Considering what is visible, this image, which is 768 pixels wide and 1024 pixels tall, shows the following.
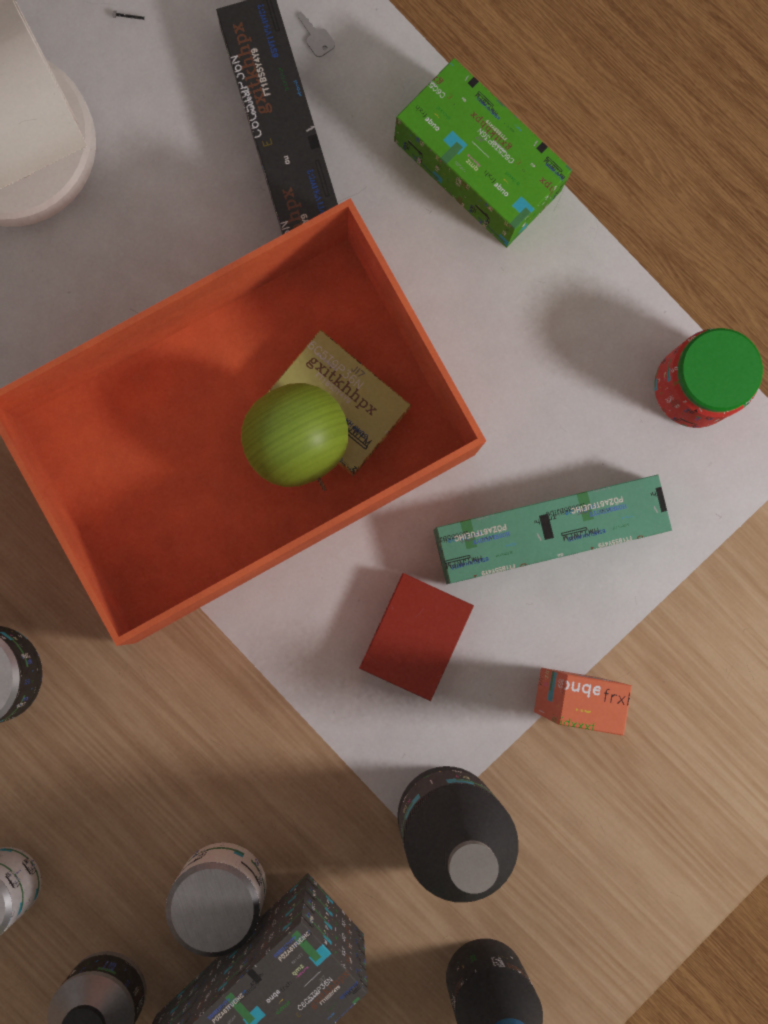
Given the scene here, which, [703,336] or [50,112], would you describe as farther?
[703,336]

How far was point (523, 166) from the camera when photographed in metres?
1.389

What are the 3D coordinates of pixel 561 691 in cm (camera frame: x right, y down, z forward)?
(12.2, 12.4, 128.6)

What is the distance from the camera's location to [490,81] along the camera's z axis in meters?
2.359

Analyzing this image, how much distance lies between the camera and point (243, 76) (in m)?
1.419

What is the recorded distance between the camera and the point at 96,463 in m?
1.440

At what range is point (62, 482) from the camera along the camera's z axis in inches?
56.62

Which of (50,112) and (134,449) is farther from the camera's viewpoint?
(134,449)

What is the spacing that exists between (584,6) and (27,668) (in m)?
1.359

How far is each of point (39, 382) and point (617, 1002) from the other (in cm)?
64.1

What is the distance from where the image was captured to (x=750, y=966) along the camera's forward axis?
230.4 cm

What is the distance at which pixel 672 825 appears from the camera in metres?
1.437

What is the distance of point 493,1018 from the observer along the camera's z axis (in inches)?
48.39

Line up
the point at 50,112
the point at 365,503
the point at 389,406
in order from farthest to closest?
the point at 389,406, the point at 365,503, the point at 50,112

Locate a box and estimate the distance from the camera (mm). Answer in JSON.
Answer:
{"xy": [480, 152], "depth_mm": 1389}

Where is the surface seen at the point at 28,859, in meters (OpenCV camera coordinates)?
(-0.268, 0.262, 1.407)

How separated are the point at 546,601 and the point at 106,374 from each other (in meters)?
0.383

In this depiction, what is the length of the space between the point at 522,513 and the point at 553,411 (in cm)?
10.0
